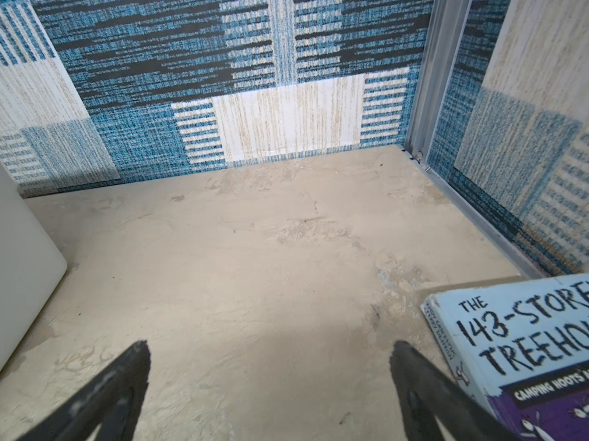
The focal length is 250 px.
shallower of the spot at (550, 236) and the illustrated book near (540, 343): the illustrated book near (540, 343)
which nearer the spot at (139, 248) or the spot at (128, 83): the spot at (139, 248)
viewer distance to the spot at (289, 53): 38.0 centimeters
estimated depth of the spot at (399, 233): 29.4 centimeters
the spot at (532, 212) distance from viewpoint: 30.5 centimeters
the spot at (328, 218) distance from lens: 32.0 centimeters
